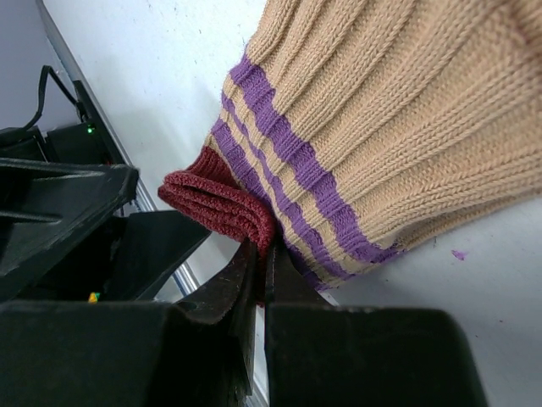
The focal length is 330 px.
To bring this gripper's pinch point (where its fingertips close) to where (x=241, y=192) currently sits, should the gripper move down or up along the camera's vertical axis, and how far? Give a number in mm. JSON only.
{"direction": "up", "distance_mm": 22}

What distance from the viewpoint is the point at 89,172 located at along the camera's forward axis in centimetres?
14.1

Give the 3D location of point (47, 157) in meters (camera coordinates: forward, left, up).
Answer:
(0.430, 0.300, 0.058)

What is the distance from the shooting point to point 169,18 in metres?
0.162

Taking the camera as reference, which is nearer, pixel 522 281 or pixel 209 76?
pixel 522 281

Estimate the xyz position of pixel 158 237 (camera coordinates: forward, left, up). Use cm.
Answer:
(19.5, 7.0, -2.1)

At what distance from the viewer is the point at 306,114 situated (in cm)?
9.5

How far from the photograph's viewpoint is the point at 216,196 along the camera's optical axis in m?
0.140

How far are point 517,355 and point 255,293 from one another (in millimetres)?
64

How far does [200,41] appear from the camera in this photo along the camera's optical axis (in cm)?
14.5

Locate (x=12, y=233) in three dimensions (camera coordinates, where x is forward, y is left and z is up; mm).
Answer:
(146, 118, -14)

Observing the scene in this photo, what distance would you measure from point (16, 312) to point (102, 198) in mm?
109

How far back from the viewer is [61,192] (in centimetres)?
14.3

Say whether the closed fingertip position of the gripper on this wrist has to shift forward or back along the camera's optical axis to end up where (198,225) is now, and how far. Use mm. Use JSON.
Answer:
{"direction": "forward", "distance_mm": 36}

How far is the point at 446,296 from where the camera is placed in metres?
0.088

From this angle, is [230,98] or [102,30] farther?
[102,30]

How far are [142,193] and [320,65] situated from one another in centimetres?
36.6

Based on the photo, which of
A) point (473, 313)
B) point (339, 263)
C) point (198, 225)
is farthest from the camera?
point (198, 225)

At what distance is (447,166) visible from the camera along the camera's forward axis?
6.8 centimetres

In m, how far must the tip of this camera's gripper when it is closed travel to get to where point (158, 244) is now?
0.078

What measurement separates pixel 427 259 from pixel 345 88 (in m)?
0.049

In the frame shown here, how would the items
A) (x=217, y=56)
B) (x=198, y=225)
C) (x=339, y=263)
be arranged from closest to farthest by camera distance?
(x=339, y=263) → (x=217, y=56) → (x=198, y=225)

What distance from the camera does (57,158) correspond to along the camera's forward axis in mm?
433

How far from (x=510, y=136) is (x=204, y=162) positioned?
0.109m

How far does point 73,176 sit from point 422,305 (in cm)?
14.6

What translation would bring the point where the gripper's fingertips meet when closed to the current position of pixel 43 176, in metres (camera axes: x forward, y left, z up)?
(0.002, 0.102, 0.030)

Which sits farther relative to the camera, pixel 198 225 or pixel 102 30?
pixel 102 30
